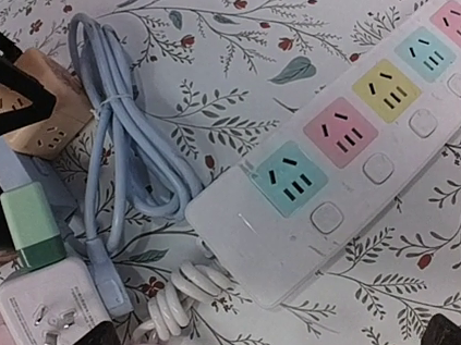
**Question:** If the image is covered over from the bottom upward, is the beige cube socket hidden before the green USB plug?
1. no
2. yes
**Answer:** 1.

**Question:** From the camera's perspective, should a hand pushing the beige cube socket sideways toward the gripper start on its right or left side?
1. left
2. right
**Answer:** 1.

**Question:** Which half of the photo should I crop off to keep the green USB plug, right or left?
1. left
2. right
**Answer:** 2.

